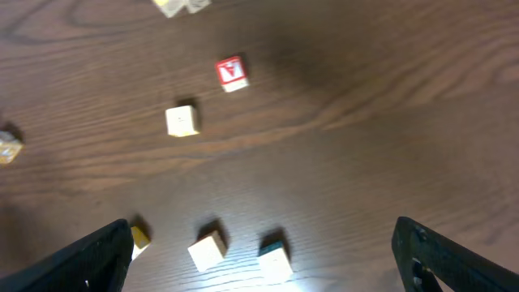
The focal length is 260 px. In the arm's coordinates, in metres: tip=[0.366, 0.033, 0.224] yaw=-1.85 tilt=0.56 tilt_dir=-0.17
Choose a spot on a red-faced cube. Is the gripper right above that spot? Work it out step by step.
Red-faced cube: pixel (233, 81)
Going straight down, the gripper lands at: (270, 197)
Offset right in the image ≈ -0.044 m
Offset up in the image ≈ 0.137 m
Image right, in the arm's axes = (cos(yaw), sin(yaw)) = (cos(-1.85), sin(-1.85)) = (-0.276, -0.961)
Image up, in the arm's axes = (-sin(yaw), cos(yaw)) = (0.961, -0.276)
Move = offset right * image right + offset up * image up = -0.044 * (-0.276, -0.961) + 0.137 * (0.961, -0.276) = (0.144, 0.004) m
Target = tip + move = (0.366, 0.033) + (0.144, 0.004) = (0.510, 0.037) m
Length of the move = sqrt(0.144^2 + 0.004^2) = 0.144 m
Lined up (within 0.02 m)? 0.144 >= 0.02, so no
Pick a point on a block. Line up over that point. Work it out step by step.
Block: pixel (208, 251)
Going straight down, the gripper lands at: (270, 197)
Offset right in the image ≈ -0.070 m
Offset up in the image ≈ -0.058 m
Image right, in the arm's axes = (cos(yaw), sin(yaw)) = (cos(-1.85), sin(-1.85)) = (-0.276, -0.961)
Image up, in the arm's axes = (-sin(yaw), cos(yaw)) = (0.961, -0.276)
Move = offset right * image right + offset up * image up = -0.070 * (-0.276, -0.961) + (-0.058) * (0.961, -0.276) = (-0.036, 0.083) m
Target = tip + move = (0.366, 0.033) + (-0.036, 0.083) = (0.330, 0.116) m
Length of the move = sqrt((-0.036)^2 + 0.083^2) = 0.090 m
Already lined up (within 0.02 m)? 0.090 >= 0.02, so no
